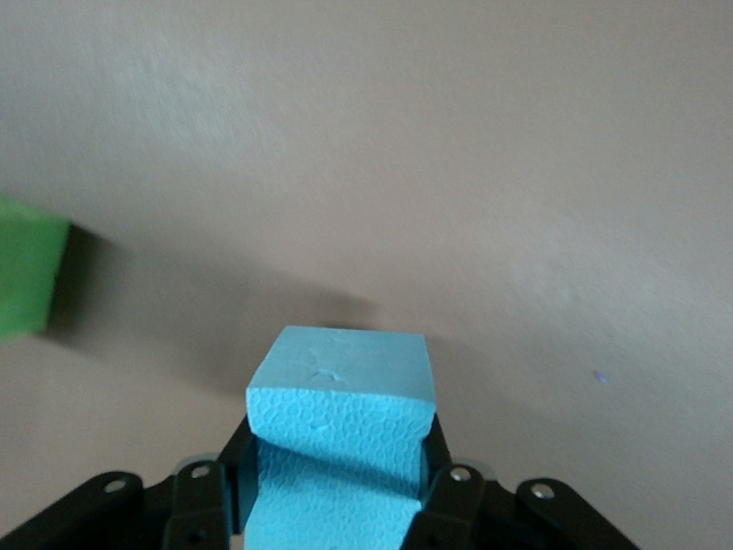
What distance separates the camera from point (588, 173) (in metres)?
0.217

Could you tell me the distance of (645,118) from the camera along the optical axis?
0.213m

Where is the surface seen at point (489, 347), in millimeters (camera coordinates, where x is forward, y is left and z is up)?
(231, -62, -35)

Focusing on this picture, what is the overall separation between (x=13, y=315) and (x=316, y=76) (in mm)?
180

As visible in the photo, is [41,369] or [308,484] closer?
[308,484]

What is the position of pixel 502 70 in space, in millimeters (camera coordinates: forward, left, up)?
(209, -63, 99)

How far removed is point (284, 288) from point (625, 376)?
0.608 ft

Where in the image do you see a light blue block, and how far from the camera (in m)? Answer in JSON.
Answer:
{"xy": [338, 400], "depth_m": 0.132}

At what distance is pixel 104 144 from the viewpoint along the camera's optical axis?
0.704 feet

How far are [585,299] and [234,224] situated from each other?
18.2cm

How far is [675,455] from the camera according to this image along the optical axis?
0.241 metres

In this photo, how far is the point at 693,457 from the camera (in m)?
0.241

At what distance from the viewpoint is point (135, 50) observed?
208 millimetres

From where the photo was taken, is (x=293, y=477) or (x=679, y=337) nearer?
(x=293, y=477)

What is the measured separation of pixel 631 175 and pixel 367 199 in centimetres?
13.1

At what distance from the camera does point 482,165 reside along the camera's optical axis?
216 mm

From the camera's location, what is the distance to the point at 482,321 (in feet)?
0.750

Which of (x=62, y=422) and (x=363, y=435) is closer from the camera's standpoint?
(x=363, y=435)
